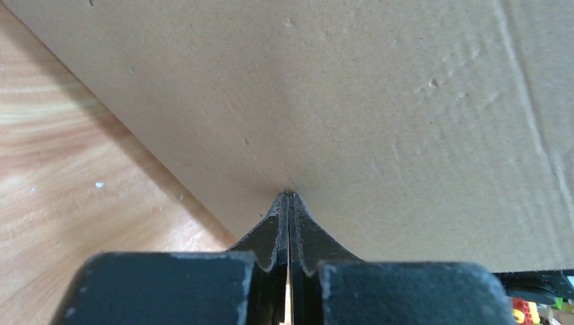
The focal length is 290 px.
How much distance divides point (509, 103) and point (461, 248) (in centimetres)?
7.4

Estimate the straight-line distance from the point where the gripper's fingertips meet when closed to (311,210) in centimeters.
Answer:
1.3

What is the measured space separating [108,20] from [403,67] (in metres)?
0.123

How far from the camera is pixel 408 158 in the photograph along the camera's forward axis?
114 mm

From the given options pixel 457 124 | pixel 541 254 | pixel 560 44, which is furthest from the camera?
pixel 541 254

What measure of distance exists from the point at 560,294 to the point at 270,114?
43.1 centimetres

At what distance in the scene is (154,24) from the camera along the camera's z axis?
0.115 metres

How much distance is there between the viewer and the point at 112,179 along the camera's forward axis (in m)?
0.168

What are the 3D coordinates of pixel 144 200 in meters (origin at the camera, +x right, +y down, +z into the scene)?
(-0.091, 0.022, 0.179)

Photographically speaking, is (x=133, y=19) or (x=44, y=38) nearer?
(x=133, y=19)

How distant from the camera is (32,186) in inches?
5.70

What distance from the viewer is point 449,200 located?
12.0cm

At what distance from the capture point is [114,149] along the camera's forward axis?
0.559ft

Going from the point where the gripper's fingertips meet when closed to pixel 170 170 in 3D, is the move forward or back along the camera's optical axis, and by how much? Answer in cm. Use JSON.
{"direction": "forward", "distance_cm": 4.0}

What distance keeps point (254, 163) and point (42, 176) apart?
0.109 meters

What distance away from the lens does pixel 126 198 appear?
17.2cm

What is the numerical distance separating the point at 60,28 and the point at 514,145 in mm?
202

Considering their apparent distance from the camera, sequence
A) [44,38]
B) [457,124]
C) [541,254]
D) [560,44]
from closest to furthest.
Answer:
[560,44], [457,124], [541,254], [44,38]

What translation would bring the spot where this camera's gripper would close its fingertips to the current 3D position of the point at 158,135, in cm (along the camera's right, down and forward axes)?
(-7.6, -3.5, 1.8)

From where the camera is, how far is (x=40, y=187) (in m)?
0.147

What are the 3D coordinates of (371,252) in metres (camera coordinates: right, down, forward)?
(0.042, 0.047, 0.157)

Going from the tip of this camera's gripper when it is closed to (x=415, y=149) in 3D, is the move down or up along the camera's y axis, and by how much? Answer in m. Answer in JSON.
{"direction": "up", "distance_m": 0.023}

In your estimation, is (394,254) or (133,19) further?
(394,254)

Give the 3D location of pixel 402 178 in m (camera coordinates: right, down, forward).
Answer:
(0.045, 0.005, 0.120)

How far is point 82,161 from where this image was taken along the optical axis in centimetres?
15.9

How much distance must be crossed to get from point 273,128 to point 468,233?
0.320 feet

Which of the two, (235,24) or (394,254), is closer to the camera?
(235,24)
